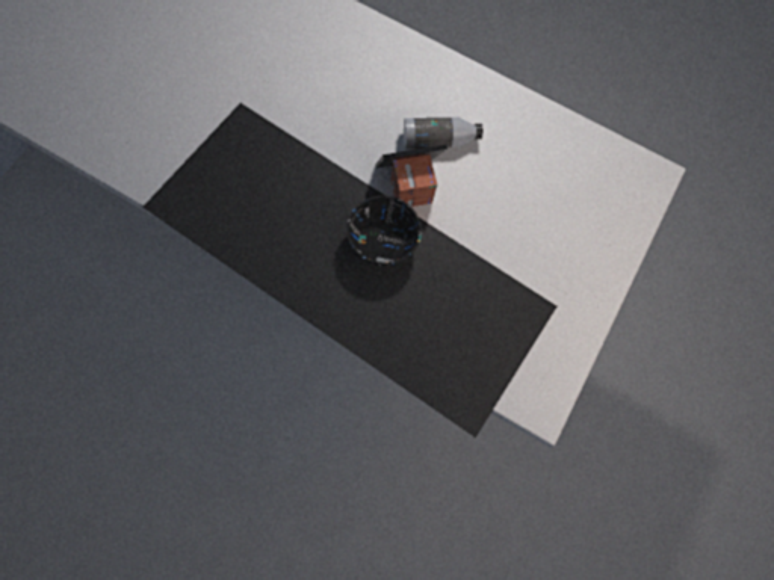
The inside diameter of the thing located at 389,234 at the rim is 118 millimetres.
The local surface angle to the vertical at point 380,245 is 90 deg.
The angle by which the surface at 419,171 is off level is 0 deg.
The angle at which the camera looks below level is 71 deg.
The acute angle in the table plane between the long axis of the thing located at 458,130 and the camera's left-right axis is 4 deg.
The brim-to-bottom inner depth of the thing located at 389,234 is 47 millimetres.
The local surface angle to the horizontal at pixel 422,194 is 89 deg.
